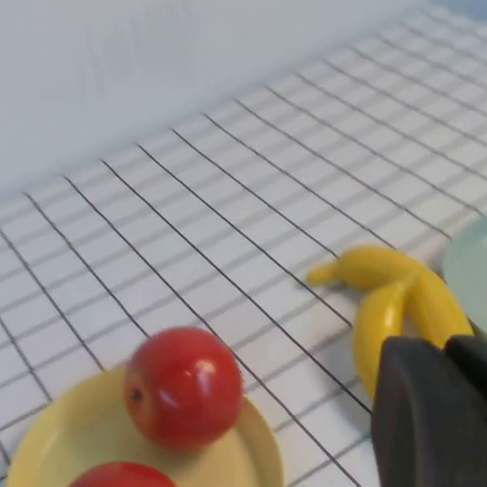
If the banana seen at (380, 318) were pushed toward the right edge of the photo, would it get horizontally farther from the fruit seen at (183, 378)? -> yes
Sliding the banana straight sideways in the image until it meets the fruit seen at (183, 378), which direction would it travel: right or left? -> left
